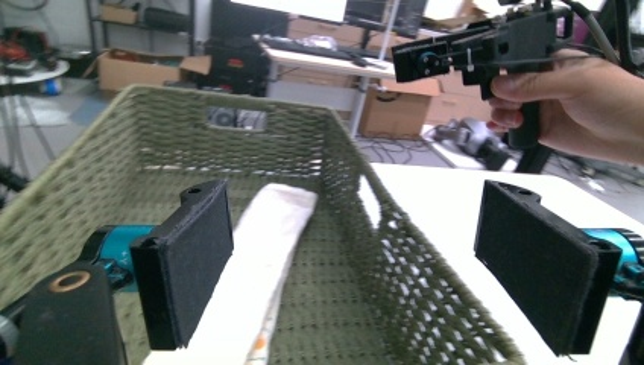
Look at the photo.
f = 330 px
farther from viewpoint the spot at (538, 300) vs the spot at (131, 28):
the spot at (131, 28)
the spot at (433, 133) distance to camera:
2.94m
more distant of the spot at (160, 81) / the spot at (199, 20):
the spot at (199, 20)
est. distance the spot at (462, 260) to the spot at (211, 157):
0.37m
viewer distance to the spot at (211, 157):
0.47m
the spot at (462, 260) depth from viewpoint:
0.42m
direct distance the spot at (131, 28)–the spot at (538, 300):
3.48m
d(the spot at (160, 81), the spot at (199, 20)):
0.84m
